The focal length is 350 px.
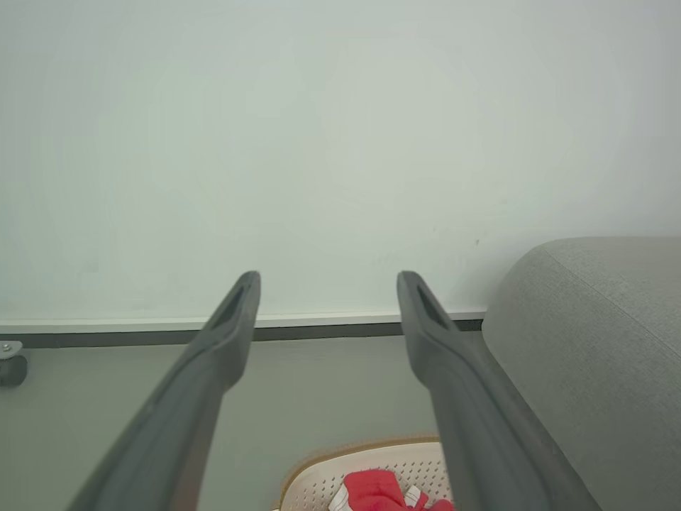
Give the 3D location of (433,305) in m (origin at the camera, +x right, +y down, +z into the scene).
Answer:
(0.026, 0.014, 0.095)

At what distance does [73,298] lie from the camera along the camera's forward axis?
612 mm

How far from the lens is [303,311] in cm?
73.0

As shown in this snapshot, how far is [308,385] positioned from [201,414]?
63.6 cm

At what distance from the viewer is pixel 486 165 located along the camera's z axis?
0.656 metres

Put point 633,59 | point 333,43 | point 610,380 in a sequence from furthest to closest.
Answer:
point 633,59 > point 333,43 > point 610,380

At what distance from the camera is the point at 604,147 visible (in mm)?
685

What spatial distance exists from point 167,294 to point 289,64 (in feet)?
1.510

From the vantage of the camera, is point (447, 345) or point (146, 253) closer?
point (447, 345)

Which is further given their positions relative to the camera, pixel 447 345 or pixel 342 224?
pixel 342 224

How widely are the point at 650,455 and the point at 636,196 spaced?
601 millimetres

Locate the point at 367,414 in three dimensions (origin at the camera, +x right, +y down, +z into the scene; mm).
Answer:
(51, 294, 627)

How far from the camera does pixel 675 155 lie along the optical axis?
0.725m

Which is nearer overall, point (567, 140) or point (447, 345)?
point (447, 345)

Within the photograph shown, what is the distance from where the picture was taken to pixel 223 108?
524 mm

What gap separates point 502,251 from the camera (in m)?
0.758

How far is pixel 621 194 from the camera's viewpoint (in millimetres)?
747

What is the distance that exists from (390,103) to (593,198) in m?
0.502

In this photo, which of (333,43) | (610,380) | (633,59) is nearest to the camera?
(610,380)

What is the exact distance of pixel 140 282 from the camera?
62.4cm

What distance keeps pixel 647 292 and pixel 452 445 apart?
554 millimetres

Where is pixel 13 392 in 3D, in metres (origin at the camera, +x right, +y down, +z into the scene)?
(-0.575, 0.241, 0.548)

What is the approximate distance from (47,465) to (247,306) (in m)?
0.630
